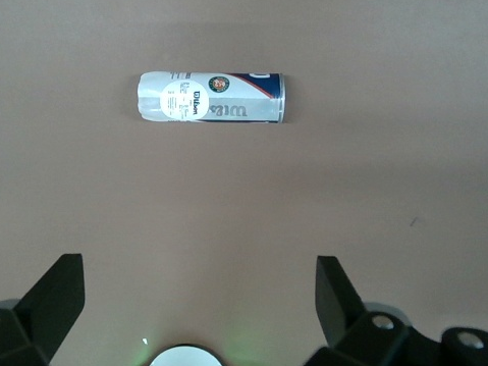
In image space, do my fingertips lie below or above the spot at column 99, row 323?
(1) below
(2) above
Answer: (2)
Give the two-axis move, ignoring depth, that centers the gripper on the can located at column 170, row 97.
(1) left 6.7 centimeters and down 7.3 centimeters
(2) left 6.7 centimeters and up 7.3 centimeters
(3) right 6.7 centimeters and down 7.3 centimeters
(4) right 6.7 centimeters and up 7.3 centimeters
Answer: (2)
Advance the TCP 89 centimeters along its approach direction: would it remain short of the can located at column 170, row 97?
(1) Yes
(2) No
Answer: (2)
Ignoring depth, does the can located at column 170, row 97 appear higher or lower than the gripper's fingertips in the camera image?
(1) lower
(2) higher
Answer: (2)
